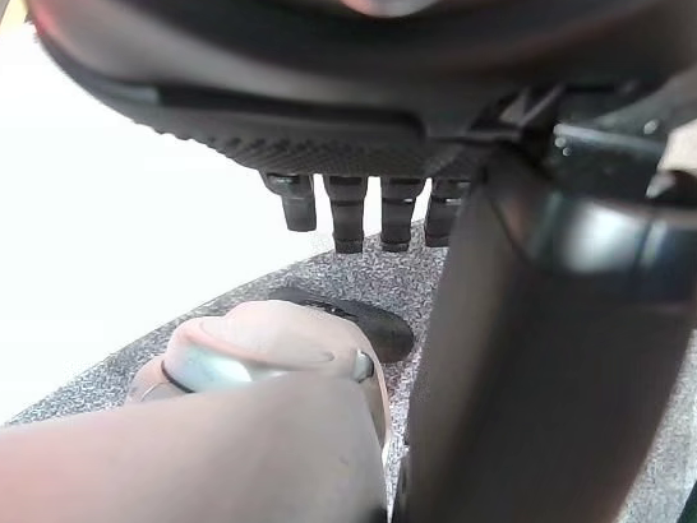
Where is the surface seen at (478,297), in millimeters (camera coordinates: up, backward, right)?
(-6, -61, 21)

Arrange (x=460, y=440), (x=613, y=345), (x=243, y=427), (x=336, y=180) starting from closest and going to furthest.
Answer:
(x=613, y=345)
(x=460, y=440)
(x=243, y=427)
(x=336, y=180)

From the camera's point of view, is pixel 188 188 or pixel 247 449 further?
pixel 188 188

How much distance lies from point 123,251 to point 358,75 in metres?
0.553

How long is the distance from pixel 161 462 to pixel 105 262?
519mm

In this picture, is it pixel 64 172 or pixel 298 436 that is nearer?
pixel 298 436

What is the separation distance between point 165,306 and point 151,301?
0.74 inches

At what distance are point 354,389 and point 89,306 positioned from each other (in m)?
0.492

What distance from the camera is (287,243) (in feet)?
1.748

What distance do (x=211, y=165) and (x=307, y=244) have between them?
16.2 cm

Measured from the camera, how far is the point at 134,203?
1.714 feet

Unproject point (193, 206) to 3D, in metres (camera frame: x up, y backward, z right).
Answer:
(0.073, -0.526, -0.204)

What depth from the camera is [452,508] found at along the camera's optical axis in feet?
0.249

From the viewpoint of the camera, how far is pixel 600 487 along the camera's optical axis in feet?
0.206

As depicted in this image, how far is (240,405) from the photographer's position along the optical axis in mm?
100

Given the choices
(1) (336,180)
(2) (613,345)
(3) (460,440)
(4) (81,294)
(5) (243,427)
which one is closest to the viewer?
(2) (613,345)

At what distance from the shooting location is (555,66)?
0.046 metres

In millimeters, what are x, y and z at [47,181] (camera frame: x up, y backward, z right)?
(101, -517, -382)

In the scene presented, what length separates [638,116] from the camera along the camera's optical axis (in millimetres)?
51

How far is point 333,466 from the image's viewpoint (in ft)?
0.324

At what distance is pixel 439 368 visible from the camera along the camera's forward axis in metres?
0.076

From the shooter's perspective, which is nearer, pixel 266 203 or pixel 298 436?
pixel 298 436

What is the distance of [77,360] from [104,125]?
0.304 m
